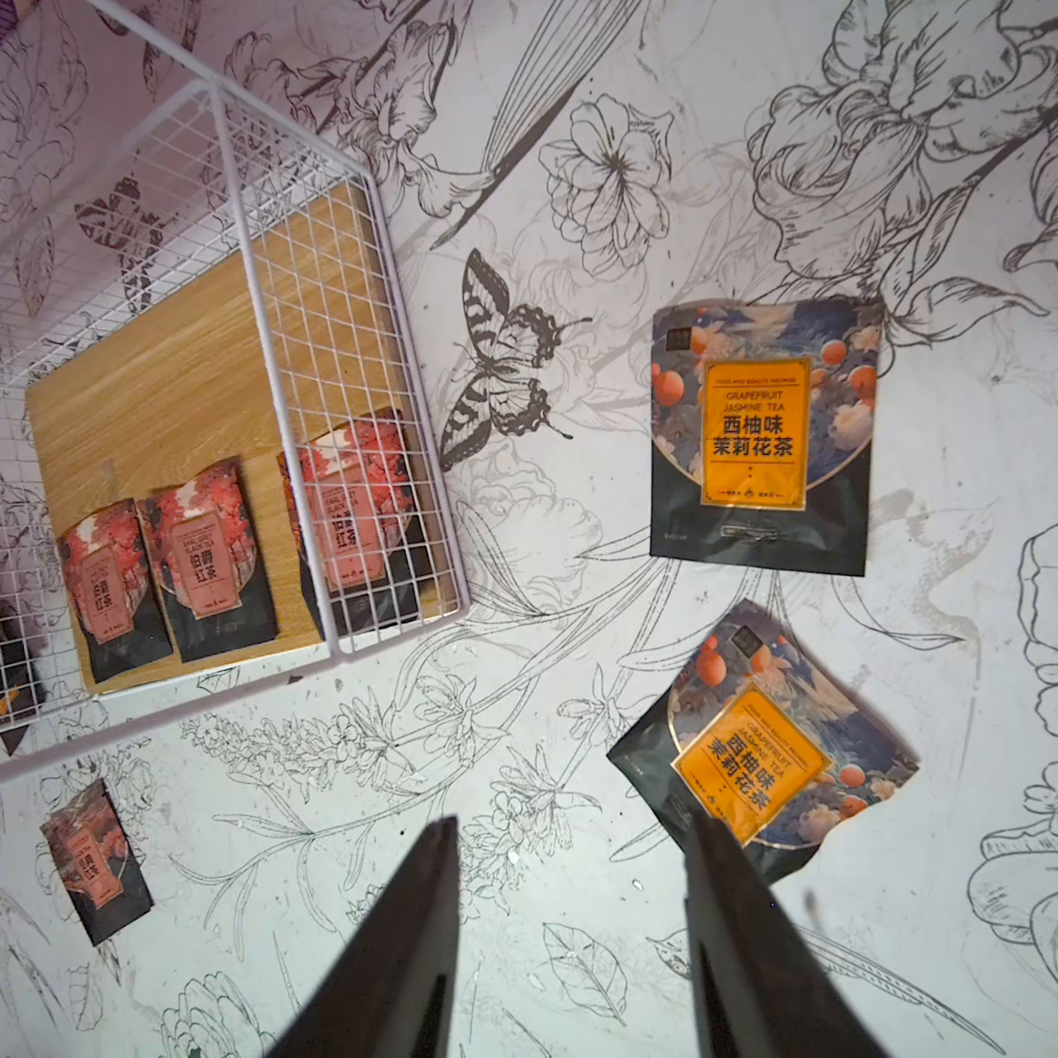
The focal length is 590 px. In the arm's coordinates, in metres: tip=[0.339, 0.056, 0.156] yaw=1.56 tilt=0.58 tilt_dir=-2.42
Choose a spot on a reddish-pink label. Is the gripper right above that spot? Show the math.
Reddish-pink label: pixel (207, 582)
Where the gripper would land: (726, 644)
Error right in the picture ≈ -0.272 m
Error up in the picture ≈ 0.006 m
Picture right, in the arm's axes = (cos(yaw), sin(yaw)) = (cos(1.56), sin(1.56)) = (0.011, 1.000)
Picture up, in the arm's axes = (-sin(yaw), cos(yaw)) = (-1.000, 0.011)
Move = error right × picture right + error up × picture up = -0.272 × (0.011, 1.000) + 0.006 × (-1.000, 0.011) = (-0.009, -0.272) m
Target = tip + move = (0.339, 0.056) + (-0.009, -0.272) = (0.330, -0.216) m
Distance to move = √((-0.009)² + (-0.272)²) = 0.272 m
Lined up (within 0.02 m)? 0.272 ≥ 0.02, so no
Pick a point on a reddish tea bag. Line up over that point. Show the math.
Reddish tea bag: pixel (101, 548)
Where the gripper would land: (726, 644)
Error right in the picture ≈ -0.362 m
Error up in the picture ≈ 0.019 m
Picture right, in the arm's axes = (cos(yaw), sin(yaw)) = (cos(1.56), sin(1.56)) = (0.011, 1.000)
Picture up, in the arm's axes = (-sin(yaw), cos(yaw)) = (-1.000, 0.011)
Move = error right × picture right + error up × picture up = -0.362 × (0.011, 1.000) + 0.019 × (-1.000, 0.011) = (-0.023, -0.362) m
Target = tip + move = (0.339, 0.056) + (-0.023, -0.362) = (0.316, -0.306) m
Distance to move = √((-0.023)² + (-0.362)²) = 0.363 m
Lined up to begin with (within 0.02 m)? 0.363 ≥ 0.02, so no
